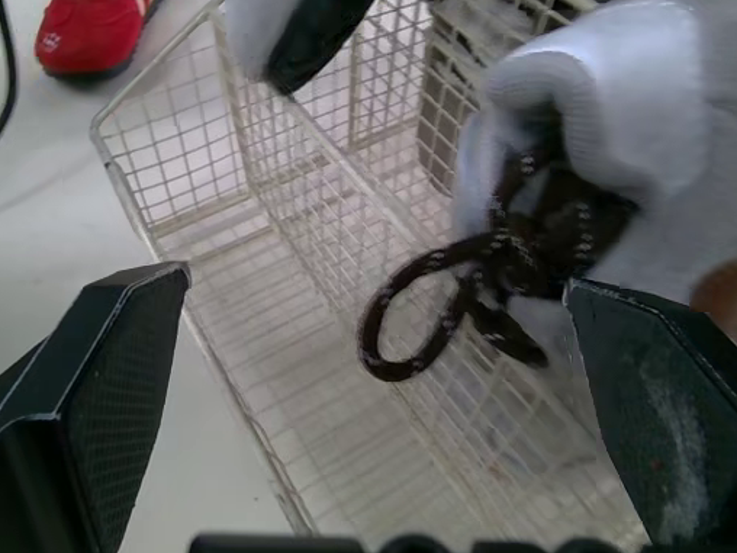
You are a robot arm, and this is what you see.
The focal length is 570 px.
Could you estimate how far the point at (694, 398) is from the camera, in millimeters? 71
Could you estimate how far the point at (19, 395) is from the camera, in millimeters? 60
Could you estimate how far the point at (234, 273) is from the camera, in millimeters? 310
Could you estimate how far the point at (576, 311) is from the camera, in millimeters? 101
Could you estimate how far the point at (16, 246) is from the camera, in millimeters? 322
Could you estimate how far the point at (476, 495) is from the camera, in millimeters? 238
